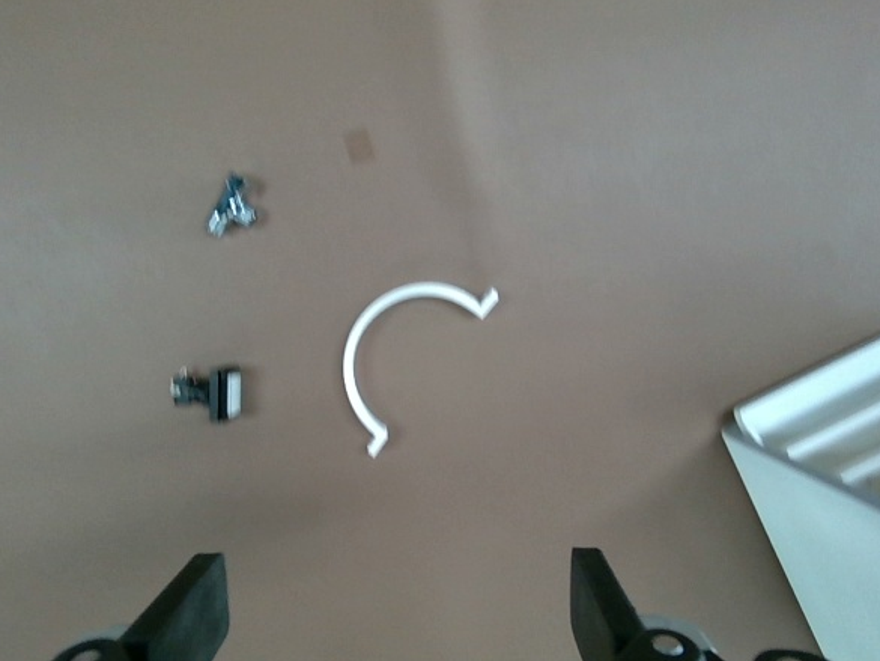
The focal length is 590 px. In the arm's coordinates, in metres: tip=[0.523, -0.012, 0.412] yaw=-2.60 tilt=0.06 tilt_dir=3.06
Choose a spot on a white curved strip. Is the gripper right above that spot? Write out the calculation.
White curved strip: pixel (411, 291)
Where the gripper would land: (408, 354)
Error right in the image ≈ 0.005 m
Error up in the image ≈ 0.062 m
Image right, in the arm's axes = (cos(yaw), sin(yaw)) = (cos(-2.60), sin(-2.60)) = (-0.857, -0.516)
Image up, in the arm's axes = (-sin(yaw), cos(yaw)) = (0.516, -0.857)
Move = error right · image right + error up · image up = 0.005 · (-0.857, -0.516) + 0.062 · (0.516, -0.857) = (0.028, -0.056) m
New position = tip + move = (0.523, -0.012) + (0.028, -0.056) = (0.551, -0.068) m
Length of the move = √(0.028² + (-0.056)²) = 0.063 m
Lined up (within 0.02 m)? 0.063 ≥ 0.02, so no
